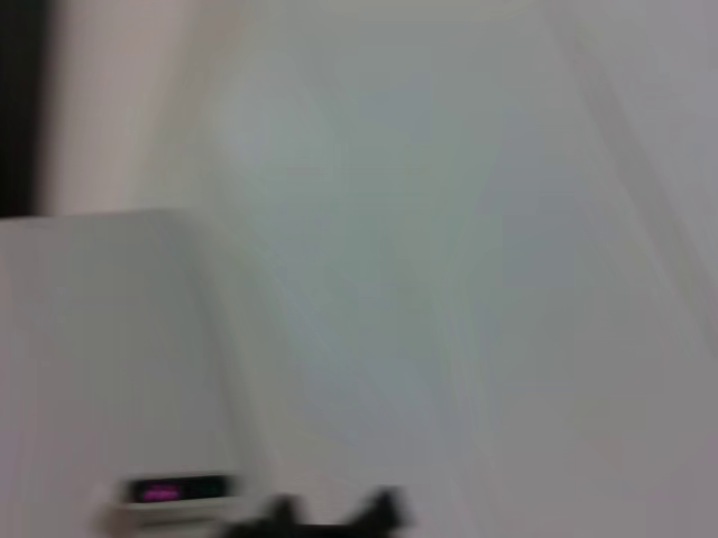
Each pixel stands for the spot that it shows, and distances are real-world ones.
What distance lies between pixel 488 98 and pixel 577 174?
10.5 centimetres

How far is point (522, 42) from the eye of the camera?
1.694ft

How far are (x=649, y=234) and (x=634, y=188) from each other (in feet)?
0.11

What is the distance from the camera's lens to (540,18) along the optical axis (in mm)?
502

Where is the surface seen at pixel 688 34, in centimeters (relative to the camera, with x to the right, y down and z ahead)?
(19.7, -14.5, 41.9)

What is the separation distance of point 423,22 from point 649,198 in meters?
0.27

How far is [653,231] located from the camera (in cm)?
44.9

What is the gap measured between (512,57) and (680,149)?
0.15 meters

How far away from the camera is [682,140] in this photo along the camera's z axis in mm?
429

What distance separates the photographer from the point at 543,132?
1.671 feet

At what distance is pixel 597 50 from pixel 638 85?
0.04 metres

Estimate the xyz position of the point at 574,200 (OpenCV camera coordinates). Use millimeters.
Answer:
(151, -52, 494)

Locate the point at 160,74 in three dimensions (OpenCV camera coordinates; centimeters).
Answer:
(-33.2, -31.9, 110.8)

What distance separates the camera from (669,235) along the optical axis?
44.2 cm

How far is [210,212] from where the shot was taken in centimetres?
101.9

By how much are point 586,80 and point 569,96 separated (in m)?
0.02

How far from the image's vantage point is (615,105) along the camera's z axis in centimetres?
46.1

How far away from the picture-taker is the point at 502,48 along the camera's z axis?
1.744 feet
